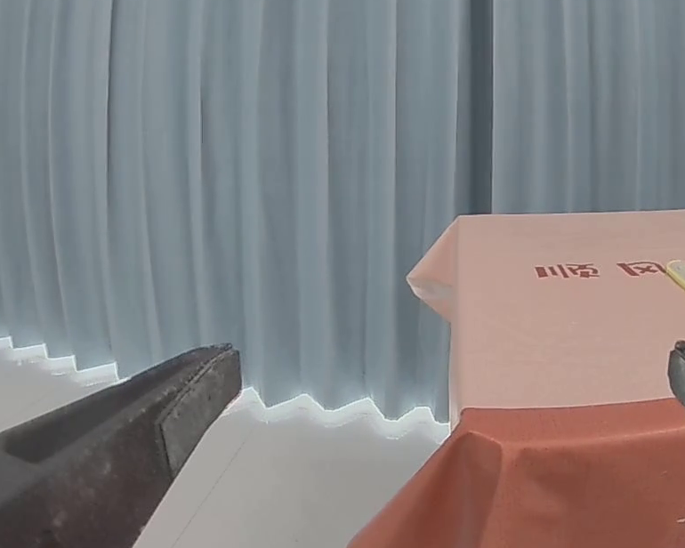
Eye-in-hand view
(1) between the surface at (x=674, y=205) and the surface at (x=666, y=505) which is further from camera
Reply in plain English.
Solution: The surface at (x=674, y=205) is the more distant one.
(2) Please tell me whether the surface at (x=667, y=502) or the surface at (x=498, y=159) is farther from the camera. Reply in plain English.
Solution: I'd go with the surface at (x=498, y=159).
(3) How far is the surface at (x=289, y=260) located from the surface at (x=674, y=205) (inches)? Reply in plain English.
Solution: Roughly 46.2 in in a straight line.
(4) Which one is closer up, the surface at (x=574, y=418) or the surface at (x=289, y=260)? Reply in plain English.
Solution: The surface at (x=574, y=418), I think.
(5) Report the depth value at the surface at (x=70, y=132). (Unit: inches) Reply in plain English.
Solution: That's 59.5 in.
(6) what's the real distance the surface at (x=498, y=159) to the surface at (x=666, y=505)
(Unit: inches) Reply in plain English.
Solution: It's about 41.6 in.
